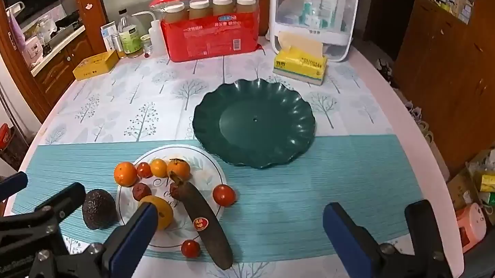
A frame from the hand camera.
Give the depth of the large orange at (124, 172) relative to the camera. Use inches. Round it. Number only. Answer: 13
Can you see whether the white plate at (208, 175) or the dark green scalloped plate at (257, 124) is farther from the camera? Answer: dark green scalloped plate
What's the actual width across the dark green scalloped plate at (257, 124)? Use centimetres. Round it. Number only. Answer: 24
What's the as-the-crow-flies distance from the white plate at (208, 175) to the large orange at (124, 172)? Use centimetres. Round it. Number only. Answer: 15
